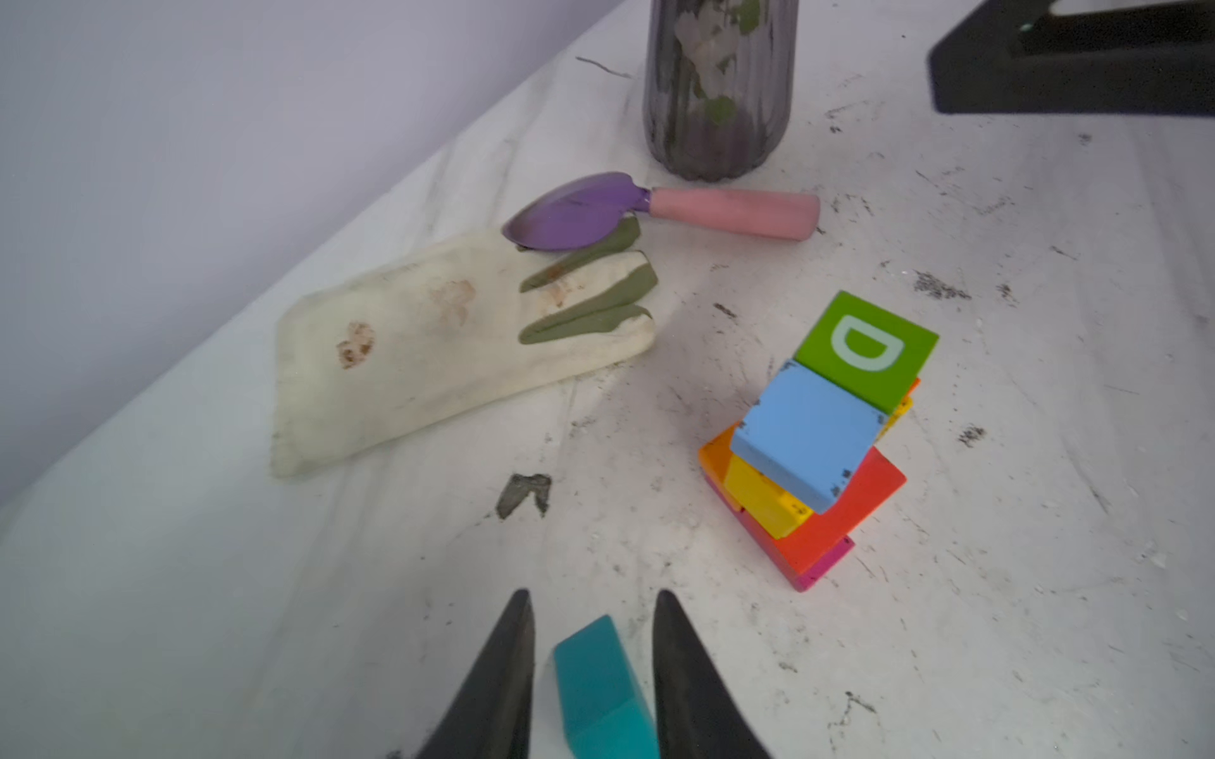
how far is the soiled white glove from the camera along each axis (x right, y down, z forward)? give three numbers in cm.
(-10.2, -2.2, 27.4)
